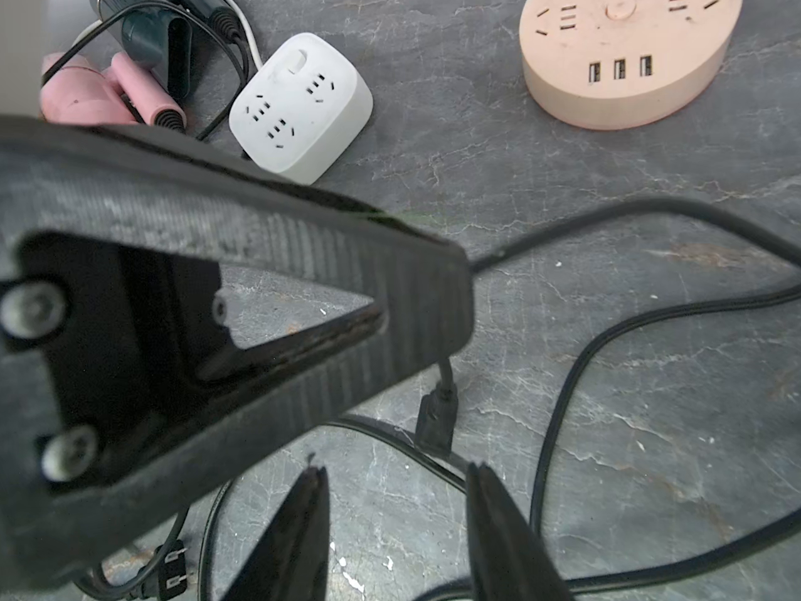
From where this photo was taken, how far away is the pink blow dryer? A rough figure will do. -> It's roughly 38 centimeters from the lens.
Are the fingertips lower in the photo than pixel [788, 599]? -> No.
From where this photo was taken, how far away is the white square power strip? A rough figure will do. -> It's roughly 30 centimeters from the lens.
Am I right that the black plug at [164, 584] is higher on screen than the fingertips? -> No.
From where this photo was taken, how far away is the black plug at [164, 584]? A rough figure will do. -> It's roughly 25 centimeters from the lens.
